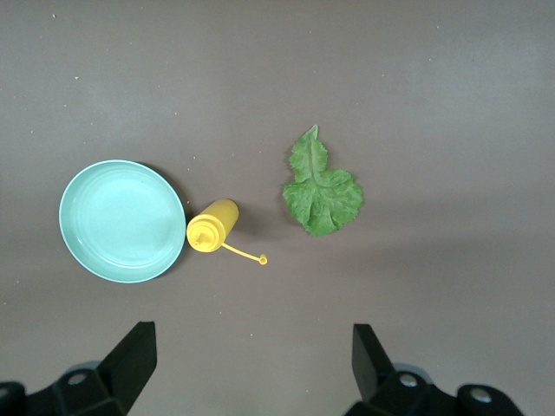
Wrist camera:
Question: The yellow squeeze bottle near column 209, row 229 — depth? Answer in millimetres.
Answer: 395 mm

Question: How far would the fingers have to move in a straight line to touch the green lettuce leaf near column 324, row 199? Answer in millimetres.
Answer: 385 mm

Question: side-to-side offset of the yellow squeeze bottle near column 209, row 229 from fingertips
Answer in millimetres.
Answer: Left 70 mm

